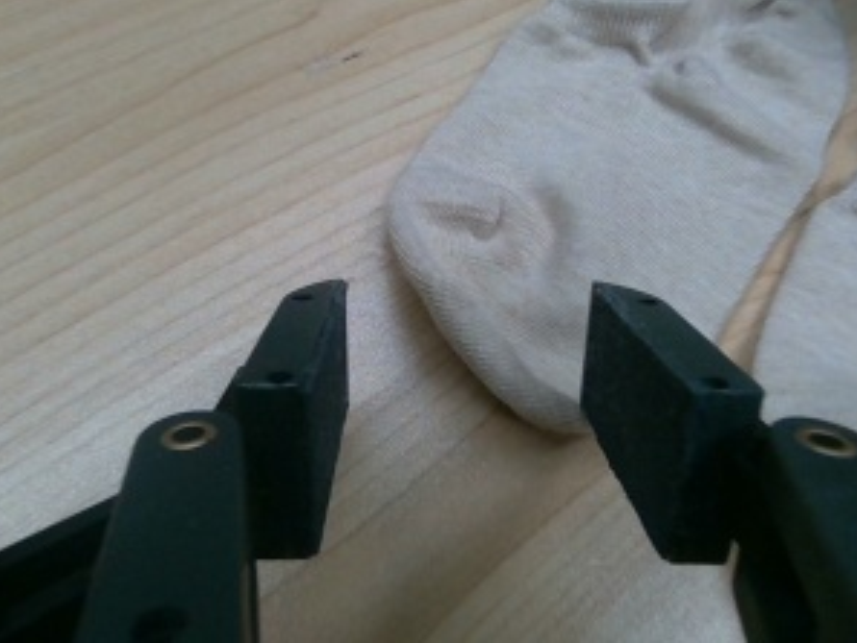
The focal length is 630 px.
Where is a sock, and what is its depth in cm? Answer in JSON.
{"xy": [616, 165], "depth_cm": 14.1}
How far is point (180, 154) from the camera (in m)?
0.15
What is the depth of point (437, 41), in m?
0.17
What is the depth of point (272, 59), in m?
0.17
